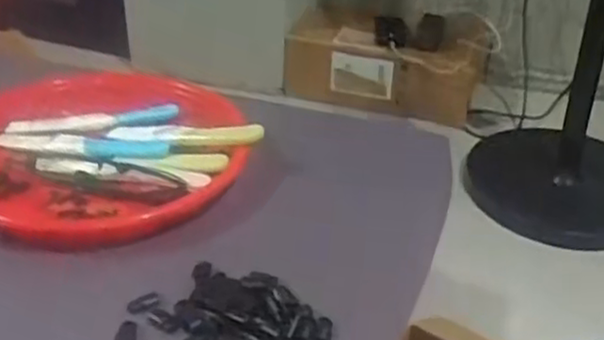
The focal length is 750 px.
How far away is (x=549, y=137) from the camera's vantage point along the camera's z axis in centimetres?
184.9

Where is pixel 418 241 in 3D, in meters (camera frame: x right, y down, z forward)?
(0.129, 0.080, 0.823)

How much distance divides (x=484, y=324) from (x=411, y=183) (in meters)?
0.77

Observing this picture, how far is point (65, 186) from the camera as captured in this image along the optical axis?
2.079 feet

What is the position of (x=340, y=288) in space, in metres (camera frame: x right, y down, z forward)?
(0.044, 0.137, 0.856)

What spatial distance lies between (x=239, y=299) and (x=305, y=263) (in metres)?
0.32

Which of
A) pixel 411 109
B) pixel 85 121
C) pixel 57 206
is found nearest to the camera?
pixel 57 206

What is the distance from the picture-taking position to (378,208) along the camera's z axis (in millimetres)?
783

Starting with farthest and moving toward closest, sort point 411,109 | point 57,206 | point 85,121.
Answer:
point 411,109, point 85,121, point 57,206

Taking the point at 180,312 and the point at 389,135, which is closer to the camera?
the point at 180,312

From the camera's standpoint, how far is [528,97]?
7.122 feet

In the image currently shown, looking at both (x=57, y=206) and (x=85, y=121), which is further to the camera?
(x=85, y=121)

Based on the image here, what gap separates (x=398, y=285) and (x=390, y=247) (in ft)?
0.20

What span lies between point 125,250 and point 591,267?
1.19 metres

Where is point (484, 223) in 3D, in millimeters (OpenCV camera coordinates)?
(369, 109, 1493)

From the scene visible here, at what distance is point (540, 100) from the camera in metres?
2.14

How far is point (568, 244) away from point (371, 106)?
0.79 meters

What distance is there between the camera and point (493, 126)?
1.97 meters

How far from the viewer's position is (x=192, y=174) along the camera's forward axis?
2.131 feet

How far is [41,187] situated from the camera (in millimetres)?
637

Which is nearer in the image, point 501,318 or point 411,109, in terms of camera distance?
point 501,318

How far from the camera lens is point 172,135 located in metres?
0.69

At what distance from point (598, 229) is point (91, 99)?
1.19m
